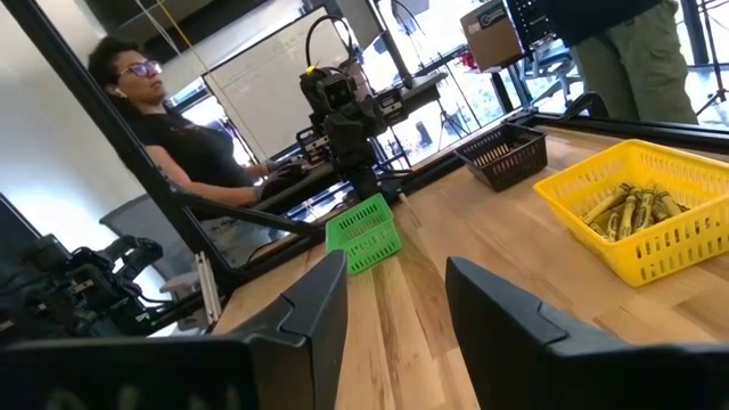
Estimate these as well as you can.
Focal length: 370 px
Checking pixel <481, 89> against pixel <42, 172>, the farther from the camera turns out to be pixel <481, 89>.
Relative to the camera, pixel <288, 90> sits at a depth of 3.16m.
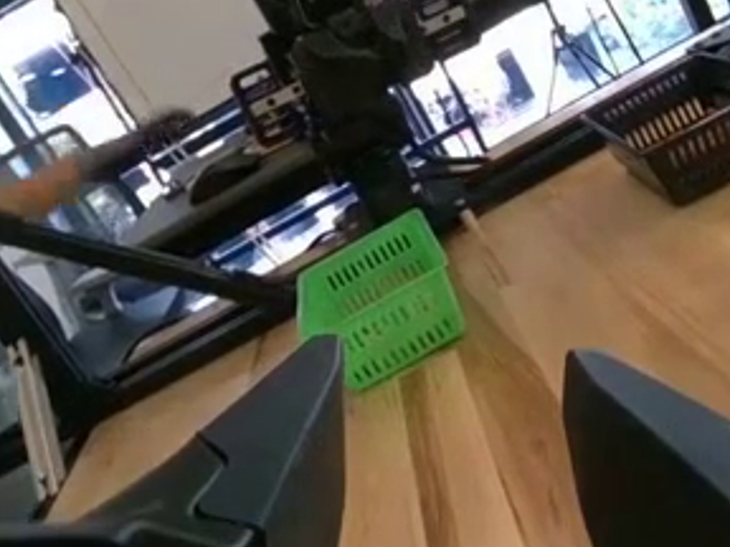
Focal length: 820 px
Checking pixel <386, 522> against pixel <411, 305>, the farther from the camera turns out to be pixel <411, 305>.
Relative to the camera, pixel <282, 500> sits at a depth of 0.07m.
